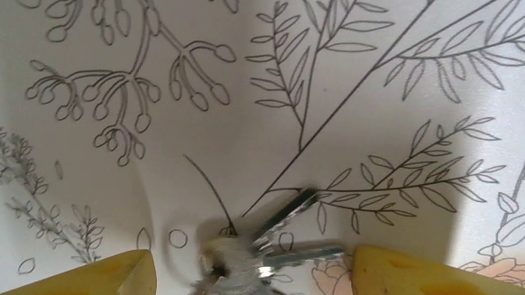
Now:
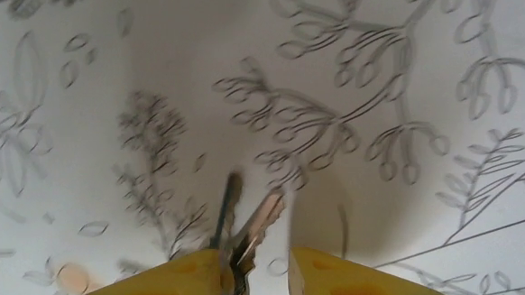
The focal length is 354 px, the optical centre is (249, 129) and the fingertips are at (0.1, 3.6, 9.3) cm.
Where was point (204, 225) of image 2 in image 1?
[97, 225]
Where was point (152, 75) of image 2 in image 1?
out of view
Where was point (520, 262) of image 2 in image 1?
[382, 137]
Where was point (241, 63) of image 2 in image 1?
[31, 65]
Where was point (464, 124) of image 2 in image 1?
[230, 21]
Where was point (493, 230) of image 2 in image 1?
[333, 114]
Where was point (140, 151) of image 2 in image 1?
[14, 181]
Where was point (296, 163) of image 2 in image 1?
[125, 133]
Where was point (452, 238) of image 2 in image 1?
[302, 140]
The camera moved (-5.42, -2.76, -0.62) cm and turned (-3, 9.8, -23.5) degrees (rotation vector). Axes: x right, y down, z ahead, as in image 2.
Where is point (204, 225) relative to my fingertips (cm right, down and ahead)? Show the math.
Same point in image 1: (97, 225)
Lens distortion: small
Without the rotation = (97, 225) rotated by (3, -9.8, 23.5) degrees = (-3, 127)
Shift in x = -3 − 204 = -207 px
Pixels from centre = -3 − 249 = -252 px
Depth = (focal length × move right − pixels from centre × move ahead) / shift = (354 × (-5.42) − (-252) × (-0.62)) / (-207) = (-1918.68 − 156.24) / (-207) = -2074.92 / (-207) = 10.0 cm
Right of the camera = (x − centre x) × depth / focal length = (204 − 249) × 10.0 / 354 = -1.3 cm
Down from the camera = (y − centre y) × depth / focal length = (225 − 129) × 10.0 / 354 = 2.7 cm
From the fingertips = (right, down, depth) − fingertips = (-1.3, 2.7, 10.0) − (0.1, 3.6, 9.3) = (-1.4, -0.9, 0.7) cm
If I closed now, would that point be between the fingertips? maybe
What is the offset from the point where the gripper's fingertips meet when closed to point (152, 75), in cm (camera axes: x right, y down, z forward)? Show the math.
Same point in image 1: out of view, so can't triangulate
Depth by eye ≈ 8.6 cm
Right of the camera = (x − centre x) × depth / focal length = (152 − 249) × 8.6 / 354 = -2.4 cm
Down from the camera = (y − centre y) × depth / focal length = (75 − 129) × 8.6 / 354 = -1.3 cm
From the fingertips = (right, down, depth) − fingertips = (-2.4, -1.3, 8.6) − (0.1, 3.6, 9.3) = (-2.5, -4.9, -0.7) cm
If I closed now, would that point be between the fingertips? no
